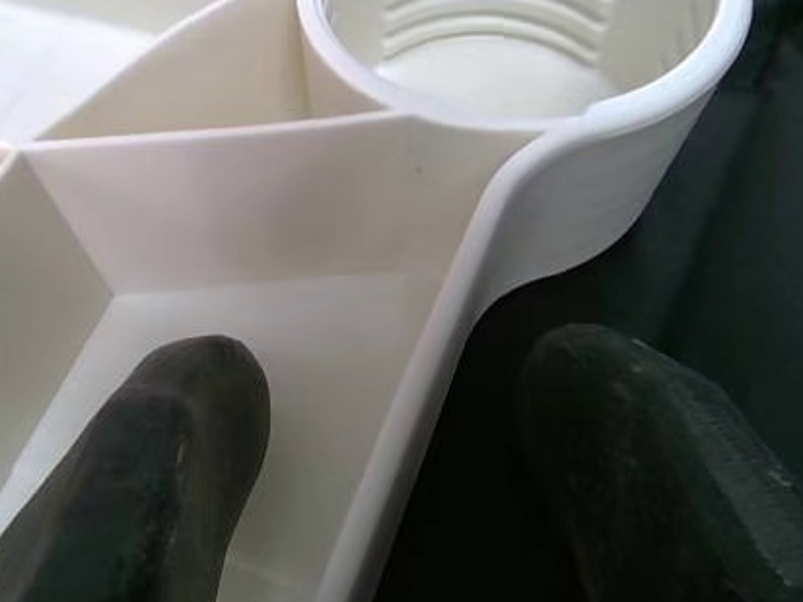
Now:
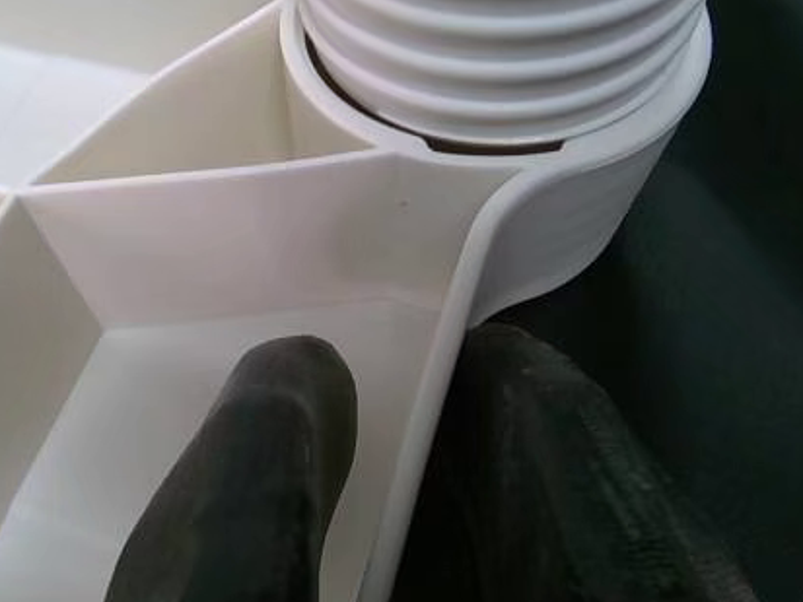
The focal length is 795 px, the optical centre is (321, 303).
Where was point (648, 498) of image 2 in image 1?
on the gripper
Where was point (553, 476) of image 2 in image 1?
on the gripper
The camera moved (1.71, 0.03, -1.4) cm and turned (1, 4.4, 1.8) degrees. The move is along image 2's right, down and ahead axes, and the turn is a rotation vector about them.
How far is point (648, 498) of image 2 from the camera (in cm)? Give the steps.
Same point in image 1: it moves with the camera, so can't triangulate
Depth ~ 6.2 cm
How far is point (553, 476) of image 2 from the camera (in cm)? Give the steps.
Same point in image 1: it moves with the camera, so can't triangulate
Depth ~ 6.5 cm
